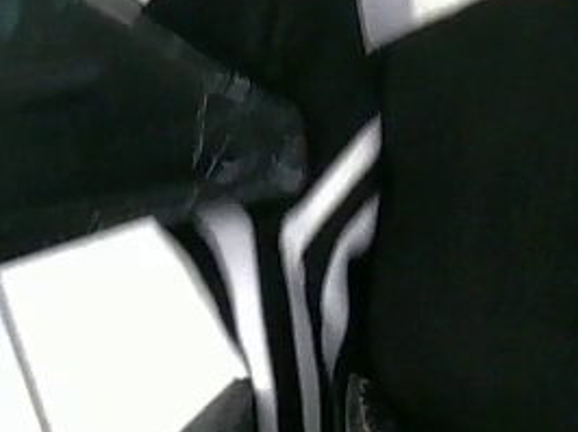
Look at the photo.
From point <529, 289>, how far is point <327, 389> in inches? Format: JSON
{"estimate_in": 1.7}

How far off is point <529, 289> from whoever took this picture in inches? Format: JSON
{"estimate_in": 4.4}

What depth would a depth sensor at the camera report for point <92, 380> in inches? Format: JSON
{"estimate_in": 10.5}

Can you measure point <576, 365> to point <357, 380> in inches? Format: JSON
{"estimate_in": 1.7}

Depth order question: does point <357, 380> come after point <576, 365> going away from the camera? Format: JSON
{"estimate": true}

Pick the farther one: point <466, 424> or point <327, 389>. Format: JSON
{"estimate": "point <327, 389>"}

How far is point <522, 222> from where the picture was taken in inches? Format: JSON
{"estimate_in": 4.5}

